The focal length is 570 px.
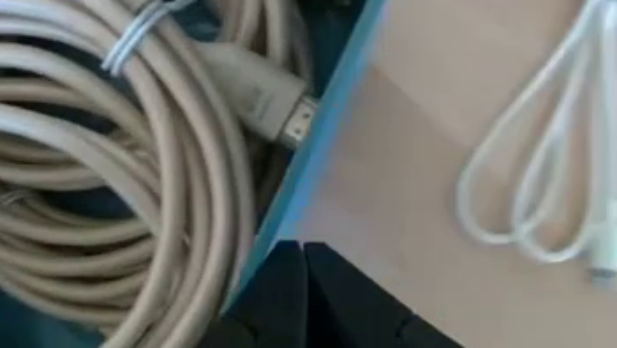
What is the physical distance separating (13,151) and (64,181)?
1.8cm

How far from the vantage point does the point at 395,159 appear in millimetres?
215

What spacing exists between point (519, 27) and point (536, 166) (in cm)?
5.1

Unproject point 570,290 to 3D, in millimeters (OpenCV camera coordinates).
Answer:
(89, 40, 205)

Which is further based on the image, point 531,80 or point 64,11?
point 531,80

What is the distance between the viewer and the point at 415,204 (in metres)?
0.213

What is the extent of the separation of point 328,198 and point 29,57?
11.6 cm

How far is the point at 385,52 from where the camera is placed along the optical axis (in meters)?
0.218

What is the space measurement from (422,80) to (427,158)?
0.094 feet

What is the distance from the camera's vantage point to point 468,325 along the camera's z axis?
0.683ft

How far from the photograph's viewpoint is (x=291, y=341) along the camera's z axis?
0.224 ft

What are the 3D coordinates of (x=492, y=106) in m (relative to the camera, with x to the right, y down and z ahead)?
(0.065, -0.024, 0.213)

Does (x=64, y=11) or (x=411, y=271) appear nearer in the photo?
(x=64, y=11)

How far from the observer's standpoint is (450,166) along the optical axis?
0.213 meters

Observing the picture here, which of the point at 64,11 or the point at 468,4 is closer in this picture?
the point at 64,11

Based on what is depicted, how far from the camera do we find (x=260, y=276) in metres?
0.088

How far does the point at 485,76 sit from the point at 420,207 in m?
0.053

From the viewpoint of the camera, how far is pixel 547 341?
205 mm

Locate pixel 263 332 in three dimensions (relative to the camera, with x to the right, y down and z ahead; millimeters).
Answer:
(-6, 19, 70)

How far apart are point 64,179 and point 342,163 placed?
0.334 feet

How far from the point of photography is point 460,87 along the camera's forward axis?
0.703 feet
